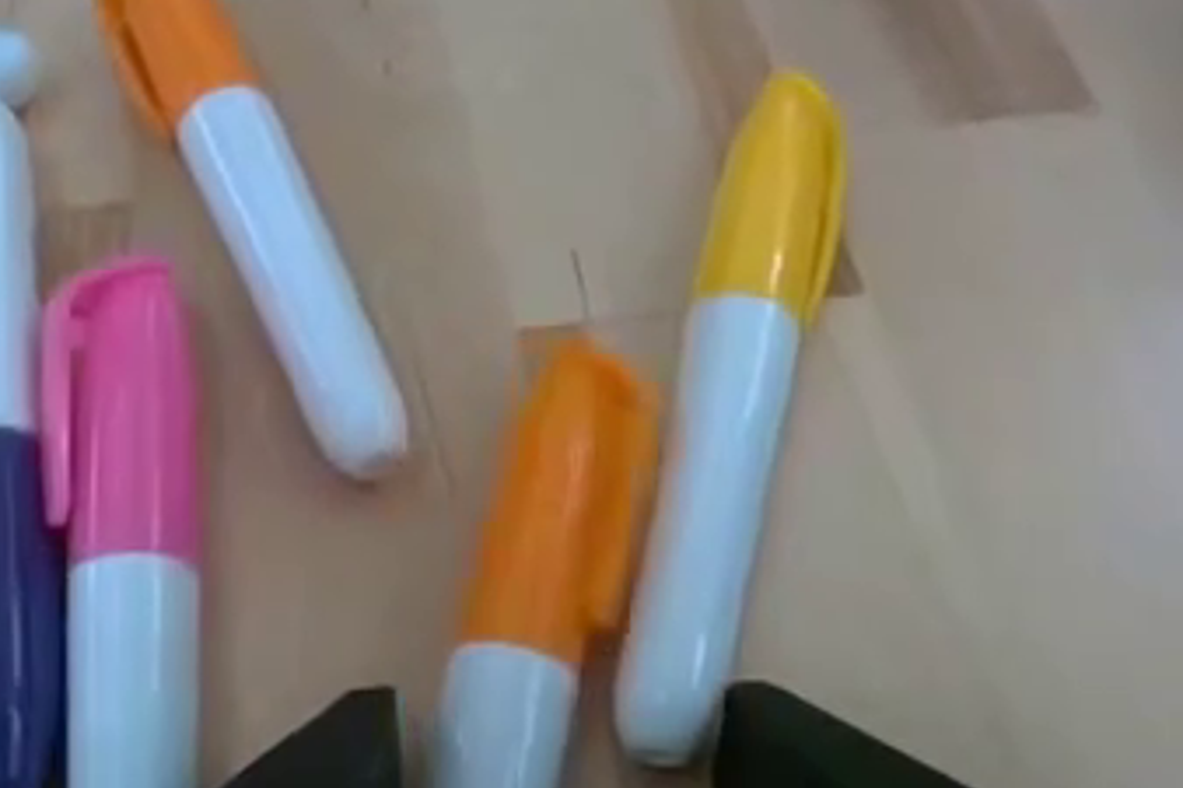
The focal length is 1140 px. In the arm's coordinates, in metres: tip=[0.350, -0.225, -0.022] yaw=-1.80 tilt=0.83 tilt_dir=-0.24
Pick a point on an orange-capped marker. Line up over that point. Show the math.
Orange-capped marker: at (582, 443)
Spot straight below the gripper: (574, 744)
Offset right in the image ~ 0.000 m
Offset up in the image ~ 0.019 m
Image right, in the arm's axes = (cos(yaw), sin(yaw)) = (cos(-1.80), sin(-1.80)) = (-0.227, -0.974)
Image up, in the arm's axes = (-sin(yaw), cos(yaw)) = (0.974, -0.227)
Move = offset right * image right + offset up * image up = 0.000 * (-0.227, -0.974) + 0.019 * (0.974, -0.227) = (0.019, -0.004) m
Target = tip + move = (0.350, -0.225) + (0.019, -0.004) = (0.369, -0.229) m
Distance to move = sqrt(0.019**2 + (-0.004)**2) = 0.019 m
Lined up to begin with (within 0.02 m)? 0.019 < 0.02, so yes
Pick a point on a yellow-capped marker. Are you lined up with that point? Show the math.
Yellow-capped marker: at (778, 215)
Spot straight below the gripper: (574, 744)
Offset right in the image ~ 0.019 m
Offset up in the image ~ 0.045 m
Image right, in the arm's axes = (cos(yaw), sin(yaw)) = (cos(-1.80), sin(-1.80)) = (-0.227, -0.974)
Image up, in the arm's axes = (-sin(yaw), cos(yaw)) = (0.974, -0.227)
Move = offset right * image right + offset up * image up = 0.019 * (-0.227, -0.974) + 0.045 * (0.974, -0.227) = (0.040, -0.029) m
Target = tip + move = (0.350, -0.225) + (0.040, -0.029) = (0.390, -0.254) m
Distance to move = sqrt(0.040**2 + (-0.029)**2) = 0.049 m
Lined up (within 0.02 m)? 0.049 >= 0.02, so no
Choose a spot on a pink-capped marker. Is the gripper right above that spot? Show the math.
Pink-capped marker: at (117, 330)
Spot straight below the gripper: (574, 744)
Offset right in the image ~ -0.042 m
Offset up in the image ~ 0.032 m
Image right, in the arm's axes = (cos(yaw), sin(yaw)) = (cos(-1.80), sin(-1.80)) = (-0.227, -0.974)
Image up, in the arm's axes = (-sin(yaw), cos(yaw)) = (0.974, -0.227)
Move = offset right * image right + offset up * image up = -0.042 * (-0.227, -0.974) + 0.032 * (0.974, -0.227) = (0.041, 0.034) m
Target = tip + move = (0.350, -0.225) + (0.041, 0.034) = (0.391, -0.191) m
Distance to move = sqrt(0.041**2 + 0.034**2) = 0.053 m
Lined up (within 0.02 m)? 0.053 >= 0.02, so no
